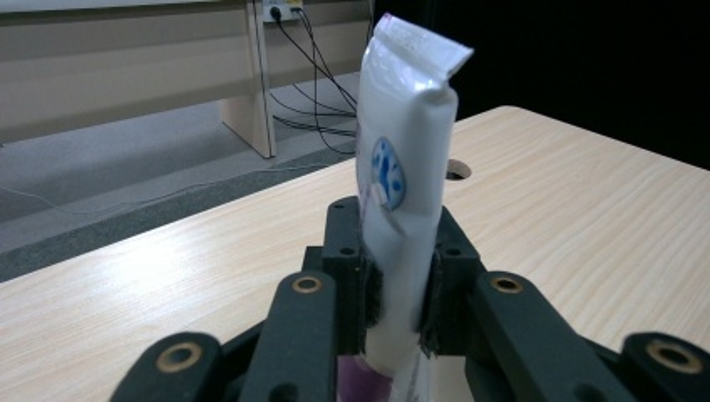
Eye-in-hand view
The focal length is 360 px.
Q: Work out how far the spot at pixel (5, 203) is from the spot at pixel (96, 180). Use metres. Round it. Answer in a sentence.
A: Taking depth into account, the spot at pixel (5, 203) and the spot at pixel (96, 180) are 0.33 metres apart.
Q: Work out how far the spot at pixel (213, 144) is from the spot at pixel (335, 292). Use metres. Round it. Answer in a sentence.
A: Taking depth into account, the spot at pixel (213, 144) and the spot at pixel (335, 292) are 2.08 metres apart.
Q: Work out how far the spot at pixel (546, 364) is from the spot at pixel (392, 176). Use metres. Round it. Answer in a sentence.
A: Taking depth into account, the spot at pixel (546, 364) and the spot at pixel (392, 176) are 0.04 metres apart.
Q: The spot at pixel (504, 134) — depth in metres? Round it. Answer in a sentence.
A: The spot at pixel (504, 134) sits 0.50 metres from the camera.
